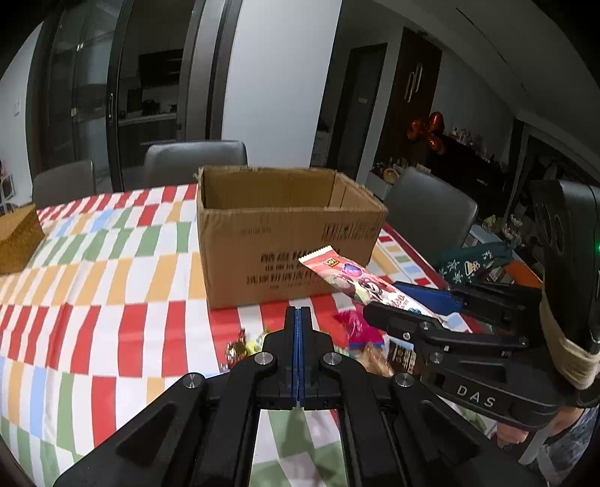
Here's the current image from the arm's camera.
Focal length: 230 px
Give the depth of the spot at pixel (246, 327) relative to the camera. In cm, please. Just the number.
Answer:
28.7
Distance to the spot at pixel (247, 321) exceeds distance to the spot at pixel (475, 299) by how much, in cm? Just the number.
Answer:
16.9
How far from the spot at pixel (399, 97) is the spot at pixel (269, 227), in cm? Just the number.
Answer:
269.4
Distance of the spot at pixel (446, 100) from the lens, in cm? Just the number.
Answer:
203.5
distance from camera to the spot at pixel (269, 227), in cm? Just the number.
Answer:
23.9
How far away does the spot at pixel (399, 97) sit from the point where this was shot, in cm? Just the number.
Answer:
194.2
